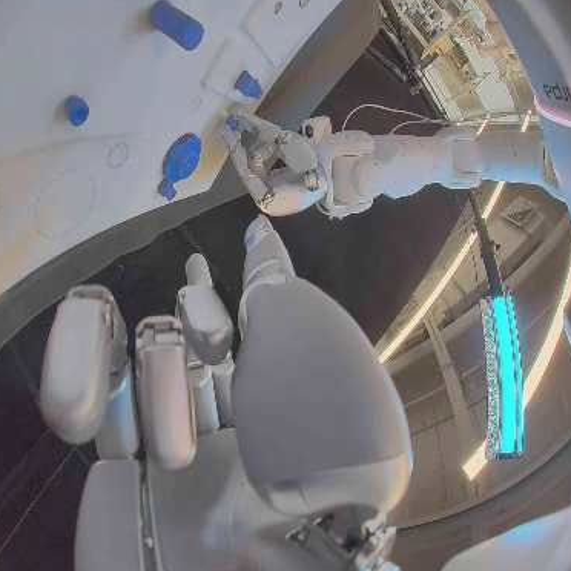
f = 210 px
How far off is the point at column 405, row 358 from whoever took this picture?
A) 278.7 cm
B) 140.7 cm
A)
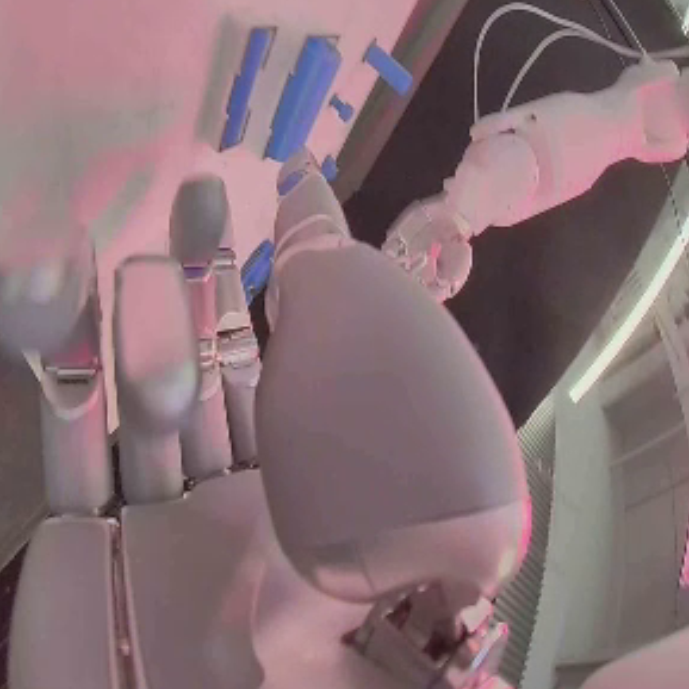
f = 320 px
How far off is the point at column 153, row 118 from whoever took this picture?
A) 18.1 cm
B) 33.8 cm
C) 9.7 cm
C)
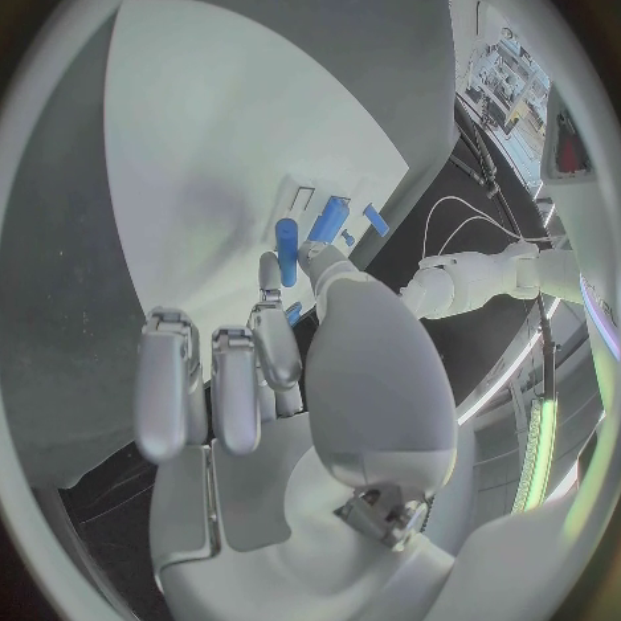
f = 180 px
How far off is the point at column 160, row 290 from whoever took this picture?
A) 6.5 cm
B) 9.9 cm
B)
